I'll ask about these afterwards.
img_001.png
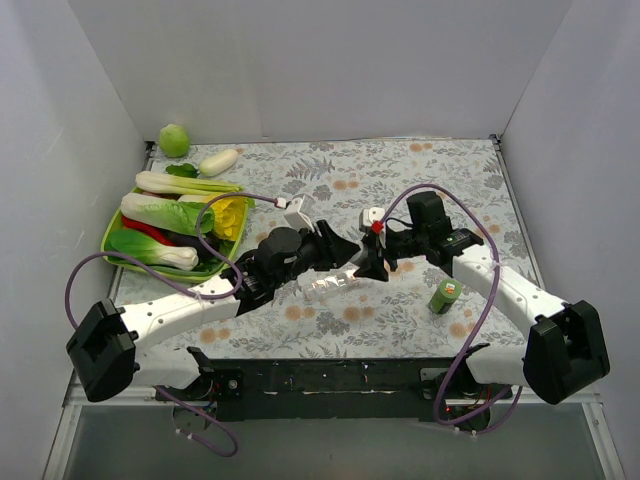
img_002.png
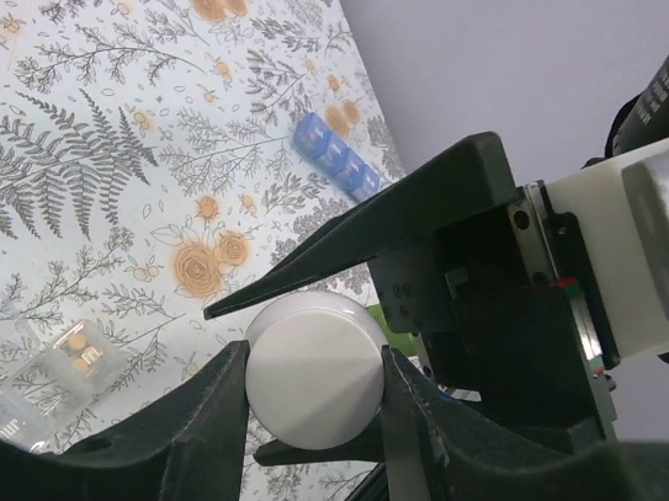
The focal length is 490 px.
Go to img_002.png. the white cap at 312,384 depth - 13.1 cm
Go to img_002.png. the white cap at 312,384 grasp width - 3.7 cm
